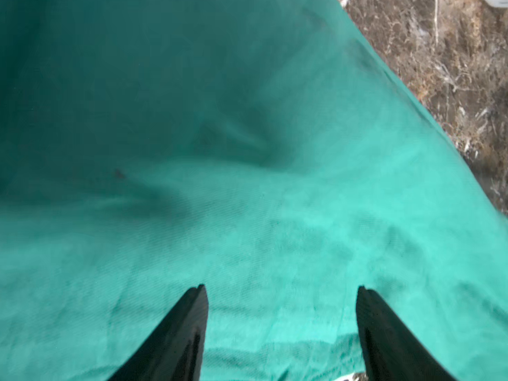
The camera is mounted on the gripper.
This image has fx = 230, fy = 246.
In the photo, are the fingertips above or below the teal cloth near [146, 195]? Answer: Below.
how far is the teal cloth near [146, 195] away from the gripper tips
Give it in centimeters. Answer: 8.0 cm.
